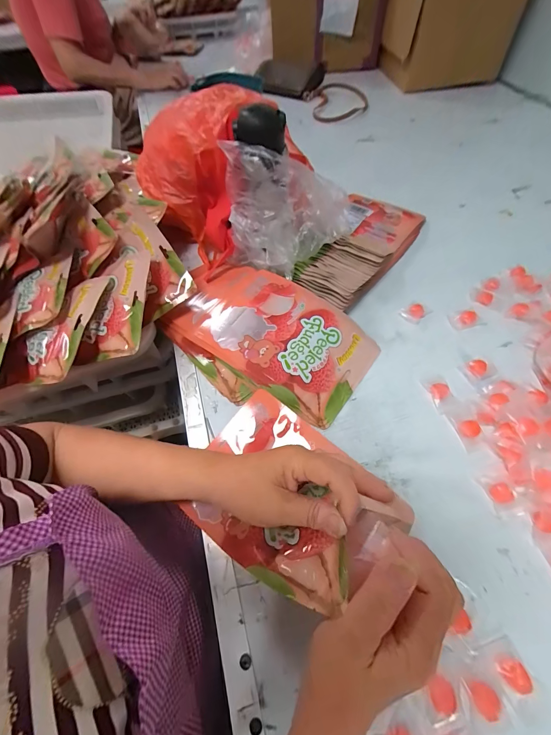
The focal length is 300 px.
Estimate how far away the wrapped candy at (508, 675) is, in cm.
24.9
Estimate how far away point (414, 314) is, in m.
0.456
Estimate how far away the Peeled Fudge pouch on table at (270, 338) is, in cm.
42.9
